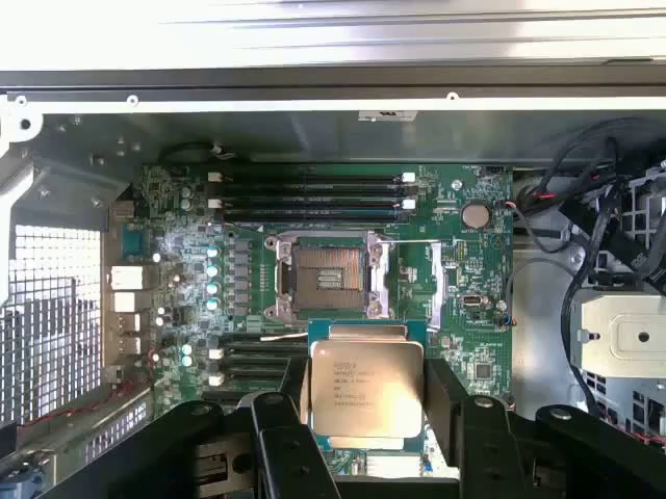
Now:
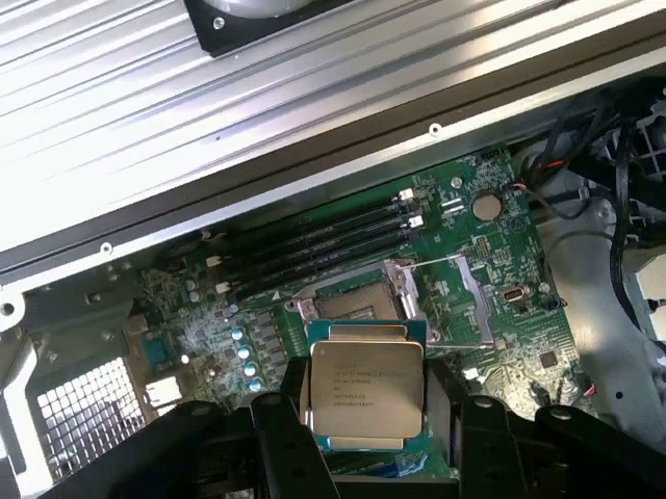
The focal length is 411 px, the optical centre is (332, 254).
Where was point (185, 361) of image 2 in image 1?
[156, 260]
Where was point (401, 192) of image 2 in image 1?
[404, 174]
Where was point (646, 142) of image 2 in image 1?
[632, 202]
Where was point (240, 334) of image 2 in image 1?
[215, 253]
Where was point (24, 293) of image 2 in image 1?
[44, 115]
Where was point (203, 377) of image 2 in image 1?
[166, 281]
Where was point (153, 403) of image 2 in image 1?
[113, 285]
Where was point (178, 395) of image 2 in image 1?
[139, 286]
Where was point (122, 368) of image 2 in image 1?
[97, 241]
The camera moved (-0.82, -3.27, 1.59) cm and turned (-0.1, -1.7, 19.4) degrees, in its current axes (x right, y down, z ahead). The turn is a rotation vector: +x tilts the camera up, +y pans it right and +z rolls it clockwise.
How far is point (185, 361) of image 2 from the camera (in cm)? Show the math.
In image 1: (156, 260)
Lens distortion: small
Corrected for the turn = (156, 260) rotated by (0.1, 1.7, -19.4) degrees = (182, 315)
Parallax in y = 315 − 361 = -46 px
Pixels from centre = 315 − 254 = 61 px
Depth = (focal length × move down − pixels from centre × move ahead) ÷ parallax = (411 × (-3.27) − 61 × 1.59) ÷ (-46) = (-1343.97 − 96.99) ÷ (-46) = -1440.96 ÷ (-46) = 31.3 cm
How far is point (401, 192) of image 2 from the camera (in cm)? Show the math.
In image 1: (404, 174)
Lens distortion: small
Corrected for the turn = (404, 174) rotated by (0.1, 1.7, -19.4) degrees = (385, 151)
Parallax in y = 151 − 192 = -41 px
Pixels from centre = 151 − 254 = -103 px
Depth = (focal length × move down − pixels from centre × move ahead) ÷ parallax = (411 × (-3.27) − (-103) × 1.59) ÷ (-41) = (-1343.97 − (-163.77)) ÷ (-41) = -1180.2 ÷ (-41) = 28.8 cm
